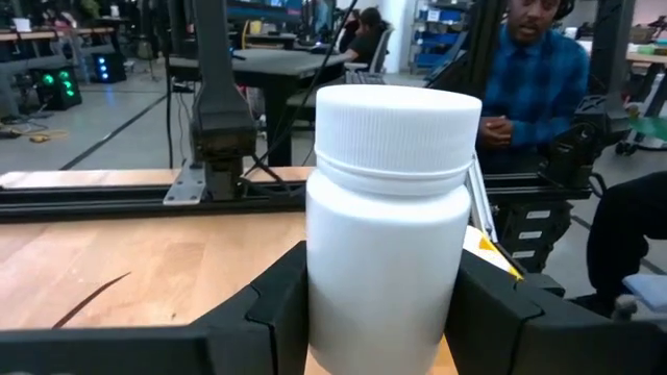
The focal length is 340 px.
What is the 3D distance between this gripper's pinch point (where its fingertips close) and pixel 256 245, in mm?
350

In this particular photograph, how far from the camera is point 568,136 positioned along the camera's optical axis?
1.970ft

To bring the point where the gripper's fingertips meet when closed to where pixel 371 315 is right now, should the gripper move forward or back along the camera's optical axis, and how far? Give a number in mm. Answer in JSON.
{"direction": "back", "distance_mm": 35}

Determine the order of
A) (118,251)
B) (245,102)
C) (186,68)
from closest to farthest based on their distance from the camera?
(118,251)
(245,102)
(186,68)

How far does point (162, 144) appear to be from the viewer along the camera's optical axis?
9.828 ft

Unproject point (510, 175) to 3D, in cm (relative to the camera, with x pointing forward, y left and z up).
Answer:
(66.6, -34.5, 3.1)

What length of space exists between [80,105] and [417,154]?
508.8 centimetres

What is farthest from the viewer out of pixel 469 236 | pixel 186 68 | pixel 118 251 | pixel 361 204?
pixel 186 68

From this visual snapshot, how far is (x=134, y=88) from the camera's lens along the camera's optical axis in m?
4.877

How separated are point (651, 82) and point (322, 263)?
4689 mm

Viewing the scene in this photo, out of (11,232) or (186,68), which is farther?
(186,68)

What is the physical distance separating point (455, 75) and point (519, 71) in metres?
0.765

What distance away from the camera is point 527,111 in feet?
3.683

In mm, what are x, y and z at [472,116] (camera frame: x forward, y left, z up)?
(65, -26, 15)

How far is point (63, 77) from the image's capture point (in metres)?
3.653

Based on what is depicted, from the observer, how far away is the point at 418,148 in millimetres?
62

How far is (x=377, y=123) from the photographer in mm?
62

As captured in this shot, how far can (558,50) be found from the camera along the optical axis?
3.470 feet

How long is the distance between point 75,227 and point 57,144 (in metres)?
3.183

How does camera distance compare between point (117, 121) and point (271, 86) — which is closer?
point (271, 86)

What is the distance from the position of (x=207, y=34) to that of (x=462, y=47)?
13.70 inches

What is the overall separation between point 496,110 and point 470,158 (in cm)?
123.5

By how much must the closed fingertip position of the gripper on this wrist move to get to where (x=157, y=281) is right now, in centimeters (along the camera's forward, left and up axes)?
(25.5, 20.4, -7.9)

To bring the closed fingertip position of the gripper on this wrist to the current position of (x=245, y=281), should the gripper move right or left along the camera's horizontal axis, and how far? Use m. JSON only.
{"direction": "left", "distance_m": 0.111}

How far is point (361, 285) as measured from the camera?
0.073 meters

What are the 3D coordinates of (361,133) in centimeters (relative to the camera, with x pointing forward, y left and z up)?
(6.3, -0.5, 1.1)

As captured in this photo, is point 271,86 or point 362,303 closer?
point 362,303
